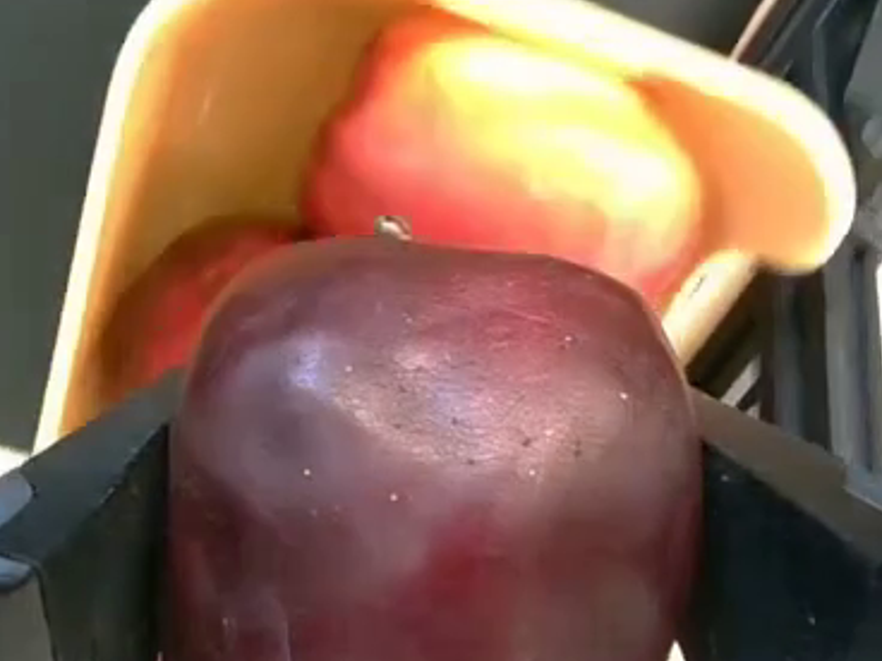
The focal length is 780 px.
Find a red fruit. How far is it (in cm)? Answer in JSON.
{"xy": [437, 449], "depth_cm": 6.9}
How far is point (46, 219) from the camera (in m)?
0.207
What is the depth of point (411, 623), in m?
0.069
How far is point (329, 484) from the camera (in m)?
0.069
